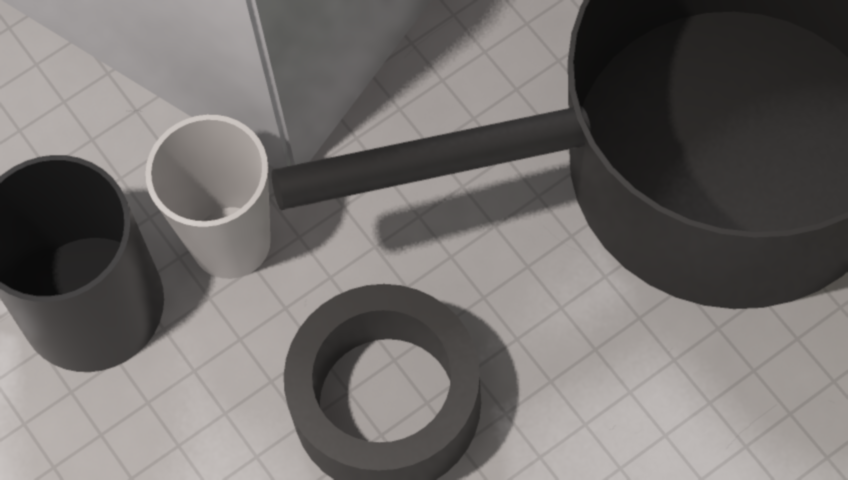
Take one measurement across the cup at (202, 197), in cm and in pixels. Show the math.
Real size: about 6.2 cm
Endpoints: (153, 199), (268, 195)
Apparent size = sqrt((268 - 153)^2 + (199 - 195)^2) = 115 px
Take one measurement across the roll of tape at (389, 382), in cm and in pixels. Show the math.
Real size: about 10.7 cm
Endpoints: (284, 382), (479, 382)
Apparent size = 479 - 284 = 195 px
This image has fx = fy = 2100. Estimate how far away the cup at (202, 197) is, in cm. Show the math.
Depth = focal length * real size / apparent size = 2100 * 6.2 / 115 = 113.2 cm
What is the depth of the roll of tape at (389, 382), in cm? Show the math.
Depth = focal length * real size / apparent size = 2100 * 10.7 / 195 = 115.2 cm
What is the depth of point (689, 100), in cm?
125.0
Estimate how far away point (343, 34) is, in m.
1.185
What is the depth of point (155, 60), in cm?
121.6
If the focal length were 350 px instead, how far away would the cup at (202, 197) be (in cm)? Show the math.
Depth = focal length * real size / apparent size = 350 * 6.2 / 115 = 18.9 cm
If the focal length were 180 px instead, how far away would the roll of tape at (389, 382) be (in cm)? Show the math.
Depth = focal length * real size / apparent size = 180 * 10.7 / 195 = 9.9 cm
